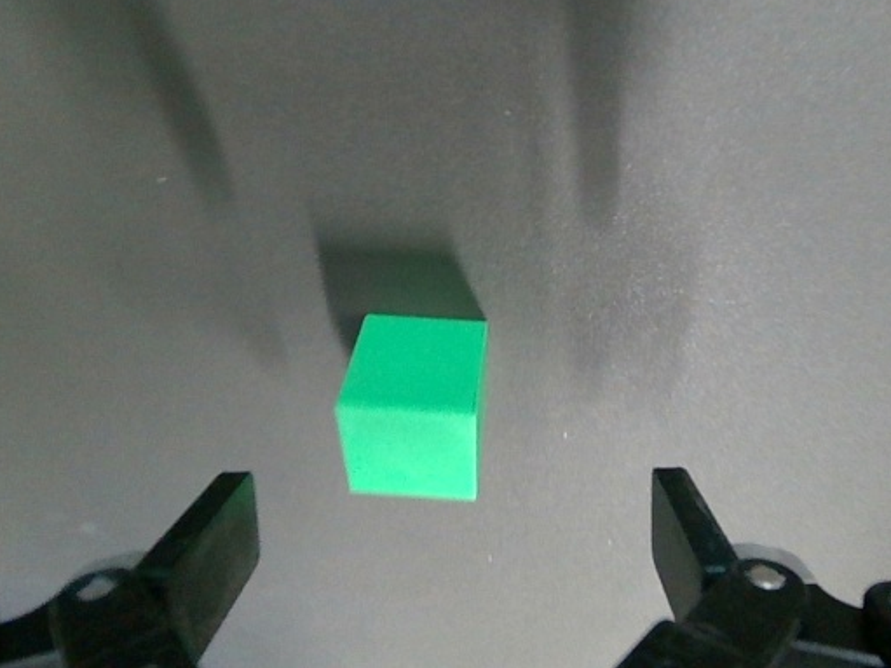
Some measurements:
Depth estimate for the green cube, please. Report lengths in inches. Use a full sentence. Looking through the camera, the green cube is about 6.5 in away.
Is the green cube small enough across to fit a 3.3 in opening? yes
